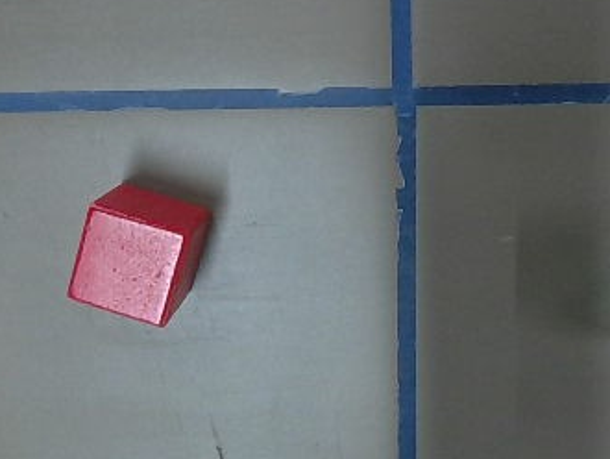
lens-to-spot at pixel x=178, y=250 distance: 40.2 centimetres
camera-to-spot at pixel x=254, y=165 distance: 43.8 centimetres
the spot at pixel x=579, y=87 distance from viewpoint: 41.4 centimetres
